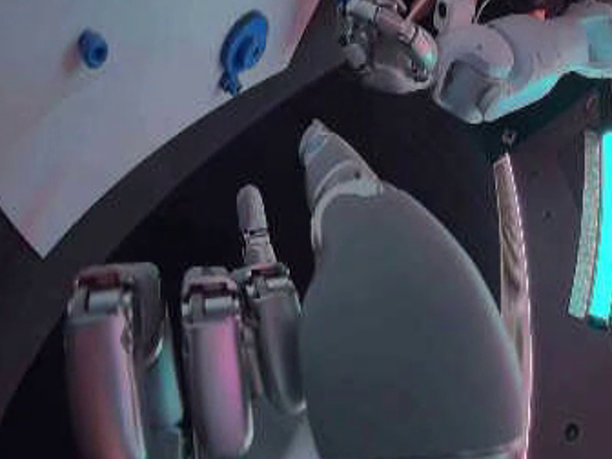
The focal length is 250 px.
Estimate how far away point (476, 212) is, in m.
1.58
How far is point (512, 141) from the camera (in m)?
2.03
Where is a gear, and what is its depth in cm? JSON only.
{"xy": [243, 50], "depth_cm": 21.0}
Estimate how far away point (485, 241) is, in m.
1.52
